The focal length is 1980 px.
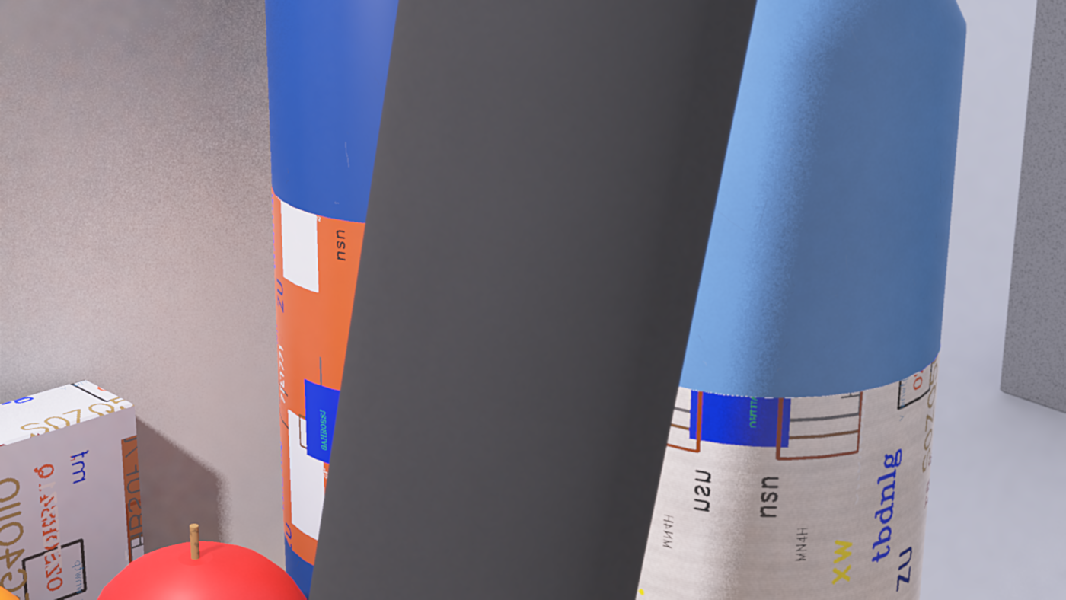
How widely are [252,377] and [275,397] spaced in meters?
0.01

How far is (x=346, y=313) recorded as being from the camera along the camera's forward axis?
0.58 metres

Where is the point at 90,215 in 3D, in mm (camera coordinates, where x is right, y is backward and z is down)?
(-139, -620, -26)

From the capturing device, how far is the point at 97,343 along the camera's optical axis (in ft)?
2.08

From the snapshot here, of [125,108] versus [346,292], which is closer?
[346,292]

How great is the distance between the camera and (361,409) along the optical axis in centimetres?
32.2

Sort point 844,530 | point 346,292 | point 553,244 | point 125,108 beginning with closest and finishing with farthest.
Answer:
1. point 553,244
2. point 844,530
3. point 346,292
4. point 125,108

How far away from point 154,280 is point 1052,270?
6.470 feet

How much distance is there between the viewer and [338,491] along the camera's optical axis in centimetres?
33.1

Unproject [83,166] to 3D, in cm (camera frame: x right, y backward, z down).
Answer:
(-14.0, -61.4, -4.1)

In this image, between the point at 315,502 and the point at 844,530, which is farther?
the point at 315,502

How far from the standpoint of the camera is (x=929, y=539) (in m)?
2.15

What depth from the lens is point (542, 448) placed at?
311 millimetres

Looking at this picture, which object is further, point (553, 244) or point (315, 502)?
point (315, 502)

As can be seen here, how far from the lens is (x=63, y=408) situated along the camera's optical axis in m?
0.61

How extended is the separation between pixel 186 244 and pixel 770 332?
10.22 inches

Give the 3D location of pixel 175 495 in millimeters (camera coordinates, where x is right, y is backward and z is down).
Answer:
(-120, -664, 66)

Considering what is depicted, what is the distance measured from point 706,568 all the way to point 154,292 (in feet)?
0.82

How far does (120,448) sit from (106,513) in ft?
0.07

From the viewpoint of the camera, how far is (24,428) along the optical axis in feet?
1.95

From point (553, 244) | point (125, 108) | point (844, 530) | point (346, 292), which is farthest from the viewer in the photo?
point (125, 108)

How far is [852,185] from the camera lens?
43.1 centimetres

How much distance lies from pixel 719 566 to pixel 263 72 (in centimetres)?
25.5
